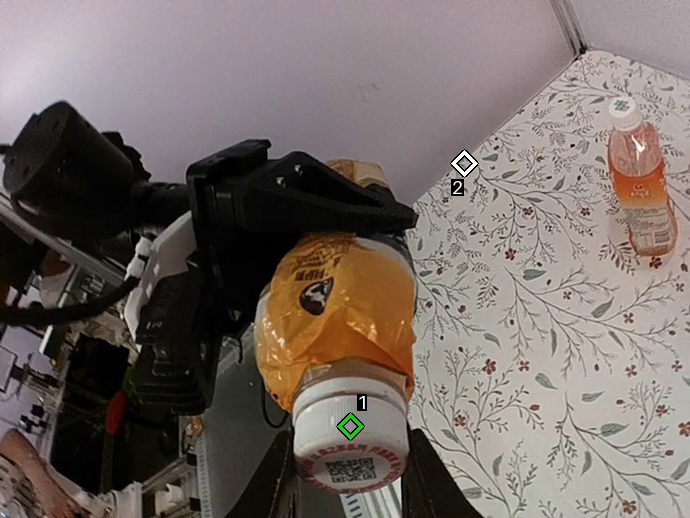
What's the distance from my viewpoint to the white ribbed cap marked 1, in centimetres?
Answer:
7.7
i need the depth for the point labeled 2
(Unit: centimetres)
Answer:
64.5
